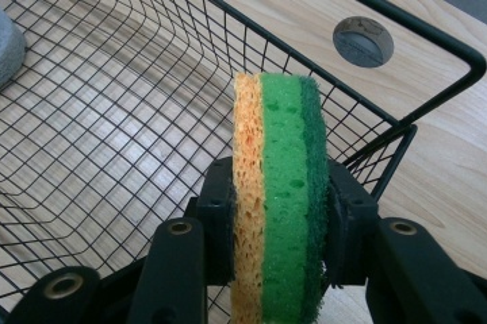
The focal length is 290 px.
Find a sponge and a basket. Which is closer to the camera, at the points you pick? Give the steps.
Sponge: at (279, 155), depth ~ 8.2 cm
Basket: at (95, 138), depth ~ 19.0 cm
Comparison: 8.2 < 19.0
Answer: sponge
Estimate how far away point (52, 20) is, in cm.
21.3
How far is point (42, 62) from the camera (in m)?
0.203
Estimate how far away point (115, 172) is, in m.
0.184
